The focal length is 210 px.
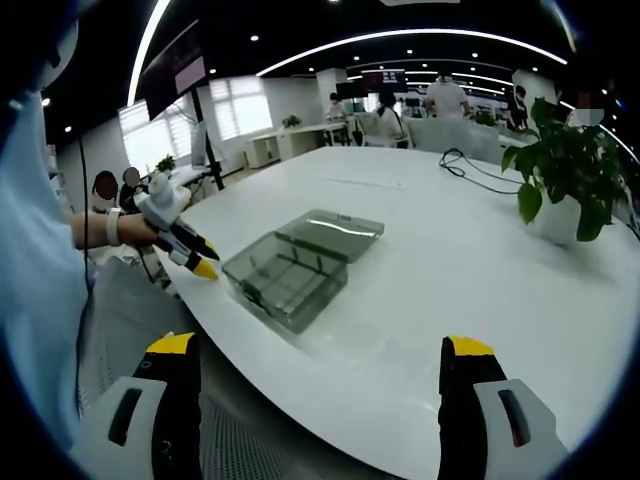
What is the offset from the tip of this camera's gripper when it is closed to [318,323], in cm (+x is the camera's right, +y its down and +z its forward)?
(-0.7, 3.7, 12.8)

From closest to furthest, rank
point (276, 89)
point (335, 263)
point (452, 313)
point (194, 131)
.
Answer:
1. point (452, 313)
2. point (335, 263)
3. point (194, 131)
4. point (276, 89)

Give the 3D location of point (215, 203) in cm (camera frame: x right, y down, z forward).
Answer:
(-40.4, -15.9, 72.8)

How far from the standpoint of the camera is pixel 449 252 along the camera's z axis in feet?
1.034

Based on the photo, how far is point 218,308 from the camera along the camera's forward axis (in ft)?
0.963

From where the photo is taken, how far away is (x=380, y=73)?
1.963 meters

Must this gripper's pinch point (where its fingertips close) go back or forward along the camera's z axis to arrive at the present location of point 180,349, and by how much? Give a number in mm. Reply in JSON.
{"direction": "back", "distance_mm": 52}

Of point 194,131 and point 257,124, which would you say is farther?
point 257,124

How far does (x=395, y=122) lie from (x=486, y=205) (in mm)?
1792

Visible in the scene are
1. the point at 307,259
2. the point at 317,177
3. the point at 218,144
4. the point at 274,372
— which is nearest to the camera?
the point at 274,372

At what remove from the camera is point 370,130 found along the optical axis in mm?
2014

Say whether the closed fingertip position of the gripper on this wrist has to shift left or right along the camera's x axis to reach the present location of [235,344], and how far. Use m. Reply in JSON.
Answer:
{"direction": "left", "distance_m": 0.115}

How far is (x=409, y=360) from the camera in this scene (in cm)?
18.9

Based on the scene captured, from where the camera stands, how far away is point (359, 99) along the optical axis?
314.0 cm

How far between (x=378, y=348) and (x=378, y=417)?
8.1cm

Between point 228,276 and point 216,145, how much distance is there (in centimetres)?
499.9

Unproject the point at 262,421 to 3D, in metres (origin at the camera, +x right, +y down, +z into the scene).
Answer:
(-0.062, 0.186, 0.158)

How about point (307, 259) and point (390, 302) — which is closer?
point (390, 302)

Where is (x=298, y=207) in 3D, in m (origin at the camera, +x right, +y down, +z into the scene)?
(-0.060, -0.099, 0.550)

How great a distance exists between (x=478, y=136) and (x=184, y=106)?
16.939 ft

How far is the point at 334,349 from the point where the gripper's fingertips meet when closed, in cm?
11.0

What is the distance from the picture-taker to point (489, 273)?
0.256 m

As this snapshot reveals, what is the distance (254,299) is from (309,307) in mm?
81

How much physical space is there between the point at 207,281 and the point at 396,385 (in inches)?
13.75

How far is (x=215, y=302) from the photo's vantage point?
30.4 cm

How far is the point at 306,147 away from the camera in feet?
12.420

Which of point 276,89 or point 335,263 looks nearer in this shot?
point 335,263
